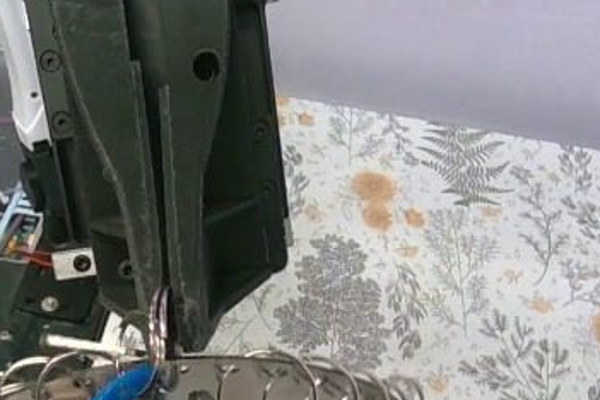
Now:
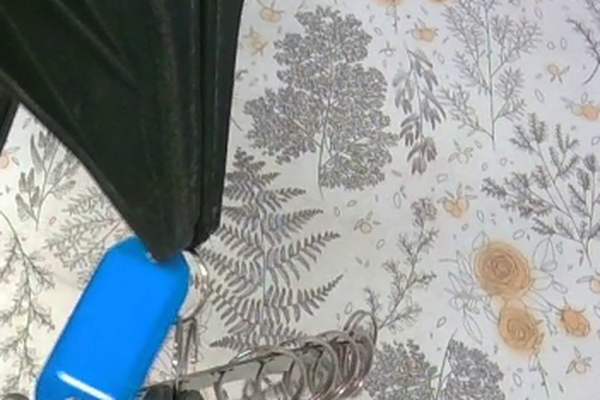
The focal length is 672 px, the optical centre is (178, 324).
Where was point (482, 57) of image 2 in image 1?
[454, 267]
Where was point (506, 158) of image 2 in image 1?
[476, 344]
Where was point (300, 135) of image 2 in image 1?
[316, 333]
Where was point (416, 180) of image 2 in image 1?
[406, 364]
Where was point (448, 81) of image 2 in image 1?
[428, 286]
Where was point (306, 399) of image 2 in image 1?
out of view
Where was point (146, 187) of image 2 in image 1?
moved
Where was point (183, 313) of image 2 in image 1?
out of view
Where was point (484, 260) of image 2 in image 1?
out of view
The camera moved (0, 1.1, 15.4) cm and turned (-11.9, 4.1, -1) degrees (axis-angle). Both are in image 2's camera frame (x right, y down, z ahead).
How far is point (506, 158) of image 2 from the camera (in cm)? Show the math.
Same point in image 1: (476, 344)
Lens distortion: small
Corrected for the turn = (476, 344) rotated by (11.9, -4.1, 1) degrees = (425, 209)
Disparity in x = 425 − 506 = -81 px
Pixels from centre = 425 − 178 = 247 px
Depth = (focal length × move right − pixels from centre × move ahead) / disparity = (672 × 0 − 247 × 15.4) / (-81) = (0 − 3803.8) / (-81) = -3803.8 / (-81) = 47.0 cm
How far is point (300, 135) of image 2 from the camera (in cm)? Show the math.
Same point in image 1: (316, 333)
Lens distortion: small
Corrected for the turn = (316, 333) rotated by (11.9, -4.1, 1) degrees = (269, 194)
Disparity in y = 194 − 135 = 59 px
Pixels from centre = 194 − 324 = -130 px
Depth = (focal length × move down − pixels from centre × move ahead) / disparity = (672 × 1.1 − (-130) × 15.4) / 59 = (739.2 − (-2002)) / 59 = 2741.2 / 59 = 46.5 cm
